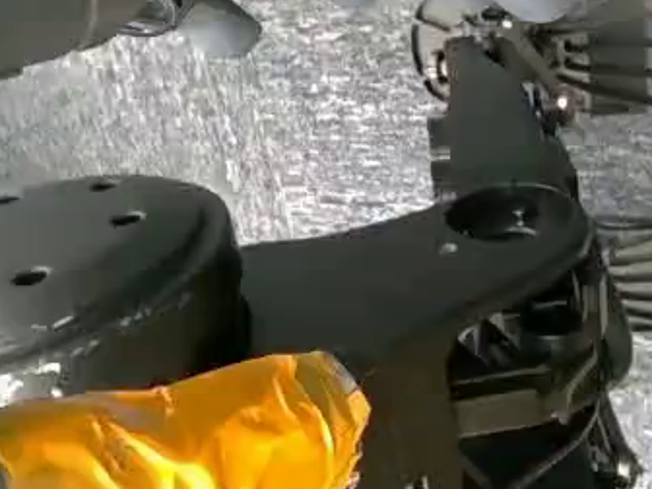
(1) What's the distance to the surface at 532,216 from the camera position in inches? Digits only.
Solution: 13.4
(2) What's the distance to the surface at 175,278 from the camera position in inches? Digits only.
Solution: 8.9
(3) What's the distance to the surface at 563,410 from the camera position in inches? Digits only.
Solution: 11.9
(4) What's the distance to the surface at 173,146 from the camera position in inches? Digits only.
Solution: 40.9
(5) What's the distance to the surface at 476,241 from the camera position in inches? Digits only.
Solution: 12.2
